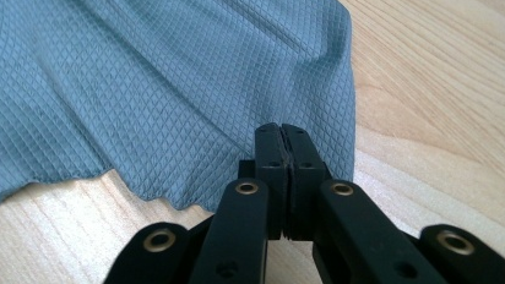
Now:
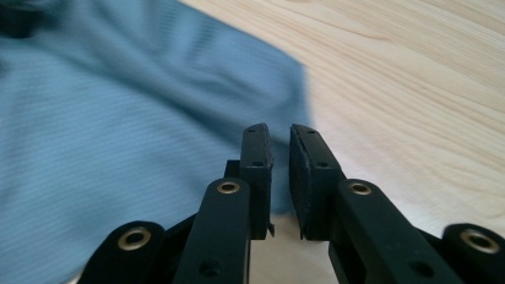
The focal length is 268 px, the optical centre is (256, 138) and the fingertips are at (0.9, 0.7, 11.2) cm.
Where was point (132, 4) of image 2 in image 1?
out of view
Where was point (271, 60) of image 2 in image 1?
[314, 1]
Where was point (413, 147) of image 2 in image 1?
[478, 104]
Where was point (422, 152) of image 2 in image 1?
[487, 110]
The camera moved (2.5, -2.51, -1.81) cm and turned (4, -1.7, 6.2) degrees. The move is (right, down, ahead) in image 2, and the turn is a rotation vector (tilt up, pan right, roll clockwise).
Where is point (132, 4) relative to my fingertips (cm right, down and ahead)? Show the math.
Match in image 1: out of view, so can't triangulate
Depth ≈ 17.6 cm
Right of the camera = (x - centre x) × depth / focal length = (132 - 256) × 17.6 / 268 = -8.1 cm
Down from the camera = (y - centre y) × depth / focal length = (4 - 138) × 17.6 / 268 = -8.8 cm
Offset = (right, down, depth) - fingertips = (-8.1, -8.8, 17.6) - (0.9, 0.7, 11.2) = (-9.0, -9.5, 6.4) cm
Would closing now pinch that exact spot? no
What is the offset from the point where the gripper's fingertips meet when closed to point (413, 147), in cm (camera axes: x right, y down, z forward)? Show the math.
Match in image 1: (478, 104)
Lens distortion: small
With the camera's turn undone = (478, 104) rotated by (-4, 1.7, -6.2) degrees = (485, 98)
Disparity in x = 485 - 413 = 72 px
Pixels from centre = 485 - 256 = 229 px
Depth = (focal length × move right - pixels from centre × move ahead) / disparity = (268 × 2.5 - 229 × (-1.81)) / 72 = (670 - (-414.49)) / 72 = 1084.49 / 72 = 15.1 cm
Right of the camera = (x - centre x) × depth / focal length = (413 - 256) × 15.1 / 268 = 8.8 cm
Down from the camera = (y - centre y) × depth / focal length = (147 - 138) × 15.1 / 268 = 0.5 cm
Offset = (right, down, depth) - fingertips = (8.8, 0.5, 15.1) - (0.9, 0.7, 11.2) = (7.9, -0.2, 3.9) cm
Would closing now pinch that exact spot? no
